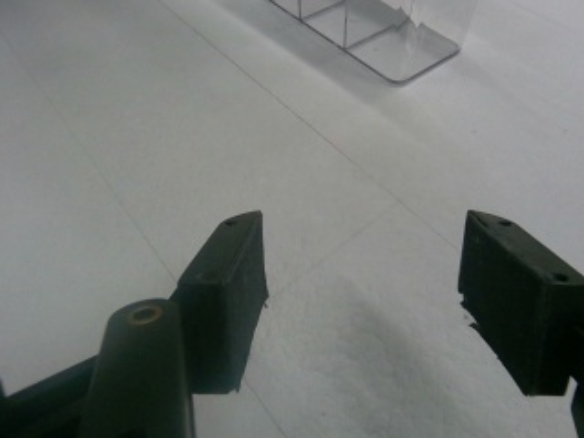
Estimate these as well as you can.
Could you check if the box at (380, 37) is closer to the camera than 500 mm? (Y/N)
Y
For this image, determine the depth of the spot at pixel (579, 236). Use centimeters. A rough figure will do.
The depth is 15 cm.
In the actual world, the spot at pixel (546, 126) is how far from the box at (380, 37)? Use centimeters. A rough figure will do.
It's about 11 cm.
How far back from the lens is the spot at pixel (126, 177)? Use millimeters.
The spot at pixel (126, 177) sits about 186 mm away.
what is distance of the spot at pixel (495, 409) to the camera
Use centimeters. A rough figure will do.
Roughly 12 cm from the viewpoint.
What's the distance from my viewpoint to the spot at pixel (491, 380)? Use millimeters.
It's 127 mm away.
